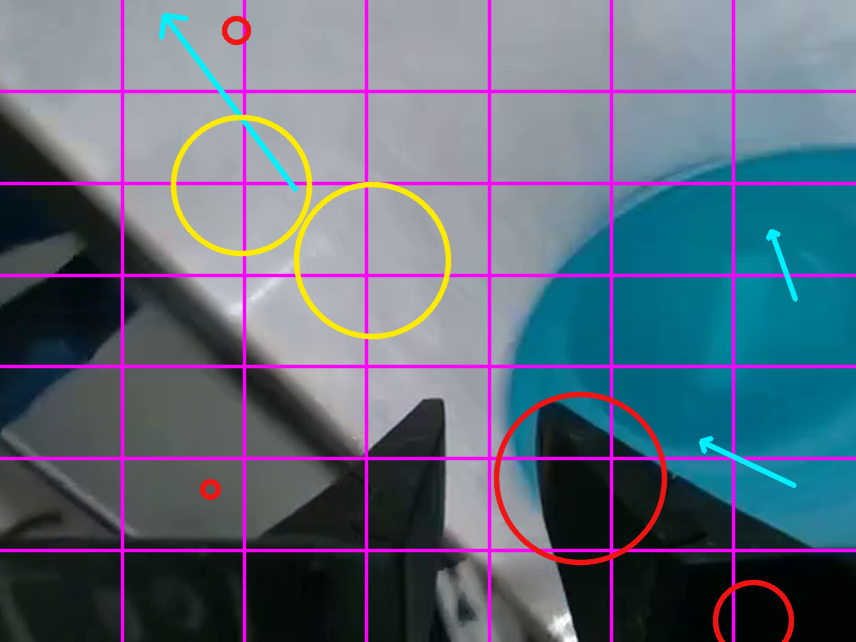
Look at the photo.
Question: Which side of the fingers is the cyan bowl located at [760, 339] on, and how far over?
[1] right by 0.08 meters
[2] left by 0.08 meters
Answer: [1] right by 0.08 meters

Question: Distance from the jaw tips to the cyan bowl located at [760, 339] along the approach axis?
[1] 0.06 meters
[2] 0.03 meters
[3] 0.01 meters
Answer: [1] 0.06 meters

